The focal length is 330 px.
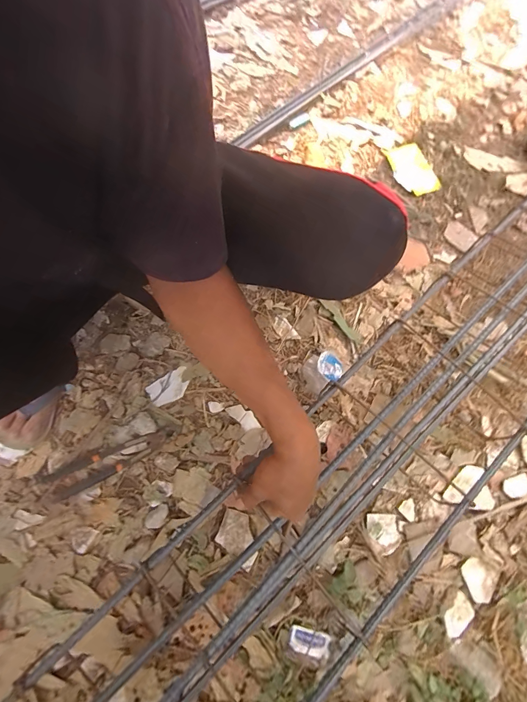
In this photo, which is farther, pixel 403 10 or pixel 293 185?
pixel 403 10

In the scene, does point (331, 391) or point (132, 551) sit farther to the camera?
point (132, 551)

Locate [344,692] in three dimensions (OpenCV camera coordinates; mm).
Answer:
(116, 492, 476)

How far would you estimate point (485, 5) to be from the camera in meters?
1.020

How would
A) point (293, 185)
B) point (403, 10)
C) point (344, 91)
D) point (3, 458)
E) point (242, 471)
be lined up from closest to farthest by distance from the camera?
point (293, 185)
point (242, 471)
point (3, 458)
point (344, 91)
point (403, 10)

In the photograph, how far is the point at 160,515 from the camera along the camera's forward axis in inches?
21.50

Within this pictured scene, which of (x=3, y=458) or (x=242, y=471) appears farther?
(x=3, y=458)

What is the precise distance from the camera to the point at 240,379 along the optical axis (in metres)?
0.343

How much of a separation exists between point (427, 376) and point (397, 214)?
44.5 centimetres

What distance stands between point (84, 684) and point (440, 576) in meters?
0.555

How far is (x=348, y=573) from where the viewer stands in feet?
1.707

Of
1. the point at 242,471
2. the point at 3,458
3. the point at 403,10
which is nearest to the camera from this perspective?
the point at 242,471

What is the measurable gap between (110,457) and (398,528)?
50.4cm

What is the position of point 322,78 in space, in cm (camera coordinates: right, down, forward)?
(16.0, -74.4, 90.3)

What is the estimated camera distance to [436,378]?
64.4 cm

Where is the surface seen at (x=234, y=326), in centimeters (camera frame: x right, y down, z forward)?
(-3.0, -2.5, 34.5)

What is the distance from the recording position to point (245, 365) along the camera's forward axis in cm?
34.1

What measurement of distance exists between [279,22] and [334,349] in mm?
999

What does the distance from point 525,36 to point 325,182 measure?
1.316 meters

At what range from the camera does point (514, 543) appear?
1.836 feet

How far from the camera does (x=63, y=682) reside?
0.460m

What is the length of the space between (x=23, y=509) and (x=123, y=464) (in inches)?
6.67

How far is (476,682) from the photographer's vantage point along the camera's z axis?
472mm
